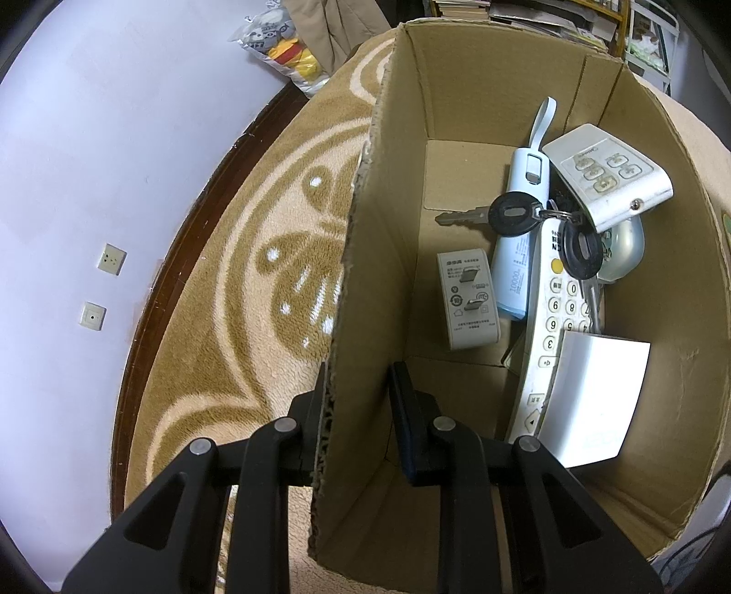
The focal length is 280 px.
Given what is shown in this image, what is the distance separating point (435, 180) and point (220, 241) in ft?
0.696

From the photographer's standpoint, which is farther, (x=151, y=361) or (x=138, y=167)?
(x=151, y=361)

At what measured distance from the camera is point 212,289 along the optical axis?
0.243 meters

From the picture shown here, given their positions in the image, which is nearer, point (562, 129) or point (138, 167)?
point (562, 129)

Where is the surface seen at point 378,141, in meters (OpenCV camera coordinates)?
(0.005, -0.050, 0.080)

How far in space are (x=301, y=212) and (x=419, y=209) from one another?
0.354 feet

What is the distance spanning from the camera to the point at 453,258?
12.2 centimetres

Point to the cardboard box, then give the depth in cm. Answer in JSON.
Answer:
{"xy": [379, 255], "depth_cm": 9.5}

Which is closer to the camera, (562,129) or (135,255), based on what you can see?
(562,129)

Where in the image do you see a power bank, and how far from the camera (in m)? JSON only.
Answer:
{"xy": [513, 268], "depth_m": 0.132}

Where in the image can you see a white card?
(594, 402)

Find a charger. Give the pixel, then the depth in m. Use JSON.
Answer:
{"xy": [466, 299], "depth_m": 0.116}

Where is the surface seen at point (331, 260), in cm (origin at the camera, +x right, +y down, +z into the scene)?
(-2.3, -2.9, 20.9)

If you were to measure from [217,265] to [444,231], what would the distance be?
0.209m

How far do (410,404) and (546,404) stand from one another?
0.080 meters

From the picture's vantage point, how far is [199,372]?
0.727ft

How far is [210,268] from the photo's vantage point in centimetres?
25.2

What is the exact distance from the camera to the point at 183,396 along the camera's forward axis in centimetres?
22.1

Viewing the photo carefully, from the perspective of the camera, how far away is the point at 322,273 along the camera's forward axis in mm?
208

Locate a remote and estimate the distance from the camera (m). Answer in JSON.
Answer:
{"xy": [555, 328], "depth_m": 0.109}

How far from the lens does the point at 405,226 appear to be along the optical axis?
0.433ft

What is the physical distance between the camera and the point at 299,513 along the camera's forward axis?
6.09 inches
